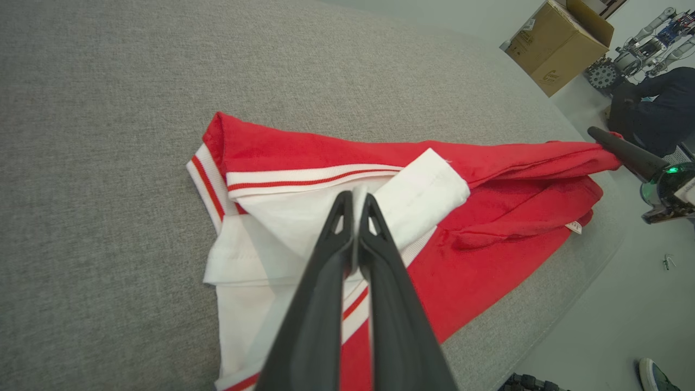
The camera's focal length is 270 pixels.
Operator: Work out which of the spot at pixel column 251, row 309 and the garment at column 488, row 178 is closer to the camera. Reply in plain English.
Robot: Looks like the spot at pixel column 251, row 309.
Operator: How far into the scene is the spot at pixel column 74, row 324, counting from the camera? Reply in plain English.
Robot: Roughly 107mm from the viewpoint.
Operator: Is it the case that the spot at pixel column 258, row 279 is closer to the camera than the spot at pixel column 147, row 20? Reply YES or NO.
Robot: YES
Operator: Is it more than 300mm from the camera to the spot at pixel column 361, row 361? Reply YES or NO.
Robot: NO
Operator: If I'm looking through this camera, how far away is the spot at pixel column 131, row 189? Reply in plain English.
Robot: Looks like 139mm.
